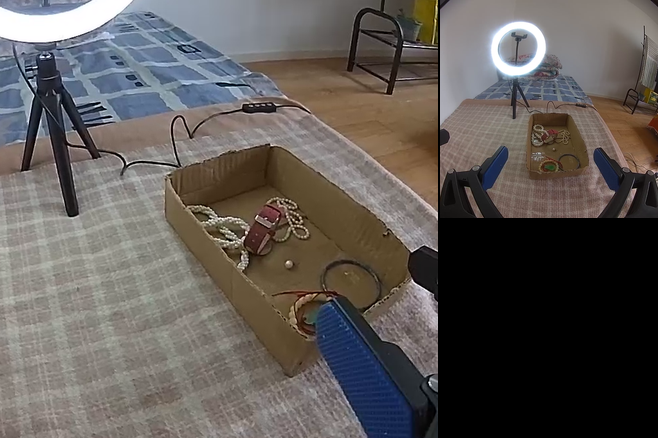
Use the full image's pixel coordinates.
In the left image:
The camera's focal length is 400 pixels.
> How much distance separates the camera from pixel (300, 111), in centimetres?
76.7cm
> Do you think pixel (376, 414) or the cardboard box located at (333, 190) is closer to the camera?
pixel (376, 414)
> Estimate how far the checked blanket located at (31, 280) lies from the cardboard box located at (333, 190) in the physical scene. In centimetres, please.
35.7cm
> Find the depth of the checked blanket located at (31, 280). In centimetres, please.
38.8cm
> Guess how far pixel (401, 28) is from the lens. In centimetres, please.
162.8cm
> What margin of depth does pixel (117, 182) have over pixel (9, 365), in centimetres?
22.7cm
